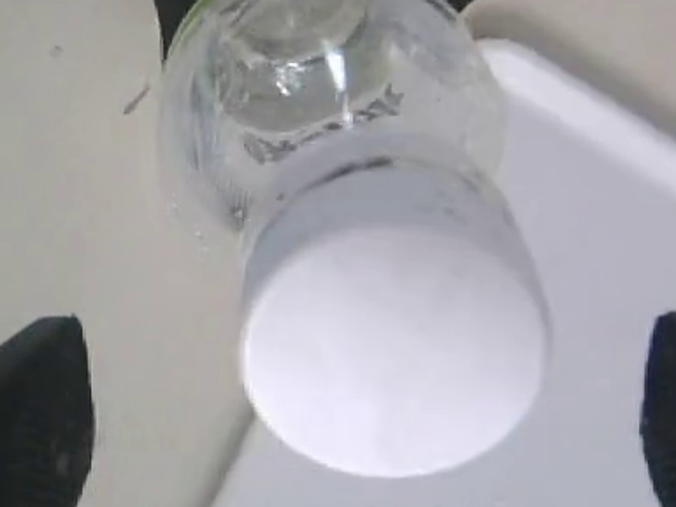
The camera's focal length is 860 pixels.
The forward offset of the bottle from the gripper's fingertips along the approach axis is 4.4cm.
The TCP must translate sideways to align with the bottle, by 0.6cm left.
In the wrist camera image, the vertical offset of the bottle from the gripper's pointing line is 2.7cm up.
